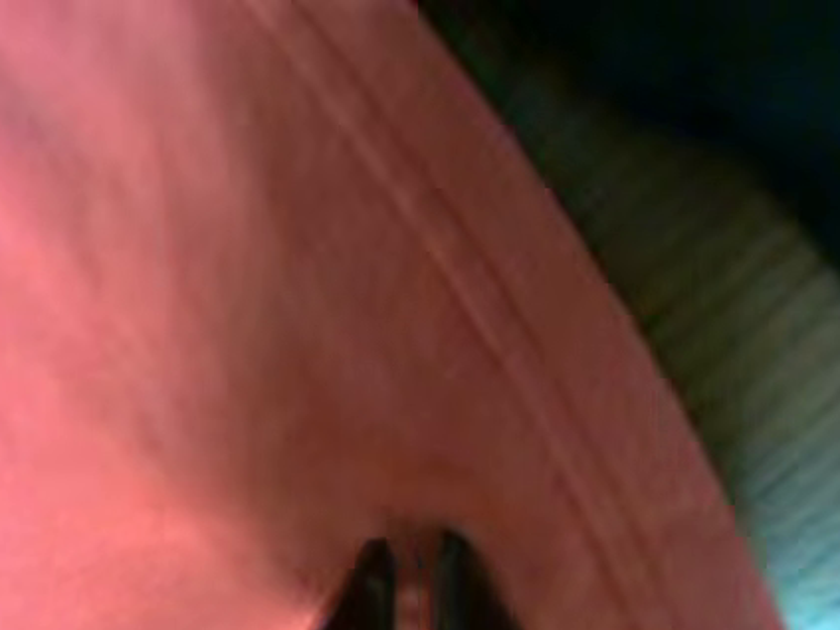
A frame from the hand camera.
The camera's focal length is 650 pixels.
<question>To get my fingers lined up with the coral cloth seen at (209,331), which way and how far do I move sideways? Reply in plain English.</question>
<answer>The off-center distance of the coral cloth from the gripper centerline is 3.3 centimeters left.</answer>
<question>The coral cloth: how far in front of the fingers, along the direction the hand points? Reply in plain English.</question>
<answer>Along the gripper's pointing direction, the coral cloth lies ahead of the fingertips by 2.3 centimeters.</answer>
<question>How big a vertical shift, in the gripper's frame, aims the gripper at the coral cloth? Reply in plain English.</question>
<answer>The up/down offset of the coral cloth from the tool axis, in the gripper's frame, is 3.1 centimeters up.</answer>
